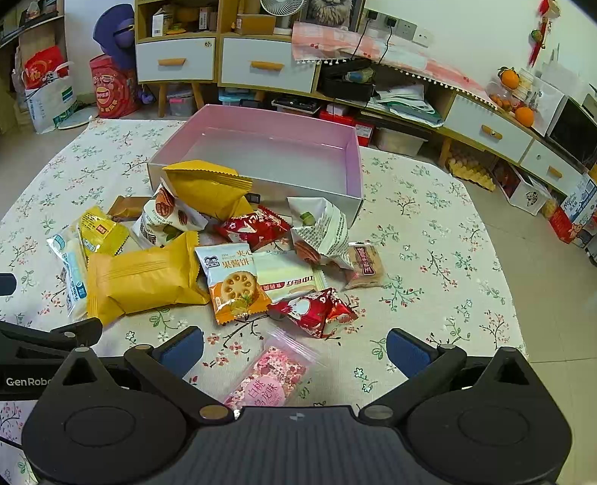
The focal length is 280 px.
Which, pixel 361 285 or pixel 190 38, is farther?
pixel 190 38

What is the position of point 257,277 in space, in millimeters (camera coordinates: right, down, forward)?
(-36, 31, 247)

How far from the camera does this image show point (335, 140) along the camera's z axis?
17.62 inches

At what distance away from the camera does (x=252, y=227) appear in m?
0.261

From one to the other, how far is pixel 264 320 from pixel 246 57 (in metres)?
1.030

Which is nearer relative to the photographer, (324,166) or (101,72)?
(324,166)

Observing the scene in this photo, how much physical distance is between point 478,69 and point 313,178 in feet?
4.236

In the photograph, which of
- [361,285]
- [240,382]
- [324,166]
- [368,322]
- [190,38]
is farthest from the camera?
[190,38]

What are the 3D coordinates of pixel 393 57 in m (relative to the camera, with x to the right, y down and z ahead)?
(0.350, -0.699, 0.847)

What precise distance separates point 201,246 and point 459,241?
0.335 metres

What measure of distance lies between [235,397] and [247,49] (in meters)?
1.102

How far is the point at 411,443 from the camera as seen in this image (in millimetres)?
41

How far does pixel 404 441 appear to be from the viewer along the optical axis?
0.043 metres

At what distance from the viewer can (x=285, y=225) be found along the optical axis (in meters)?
0.293

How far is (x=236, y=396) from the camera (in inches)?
6.54

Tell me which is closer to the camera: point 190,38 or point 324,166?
point 324,166

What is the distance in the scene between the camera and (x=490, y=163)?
4.182 feet

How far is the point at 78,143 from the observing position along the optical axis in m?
0.399

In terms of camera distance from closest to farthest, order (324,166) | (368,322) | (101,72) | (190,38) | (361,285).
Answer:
(368,322), (361,285), (324,166), (190,38), (101,72)

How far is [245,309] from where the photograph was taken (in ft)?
0.712

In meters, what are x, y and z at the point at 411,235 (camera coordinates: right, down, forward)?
(0.147, -0.011, 0.344)

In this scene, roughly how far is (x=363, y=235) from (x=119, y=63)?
135.3 cm

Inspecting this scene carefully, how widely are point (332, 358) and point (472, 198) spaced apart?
1.182 m
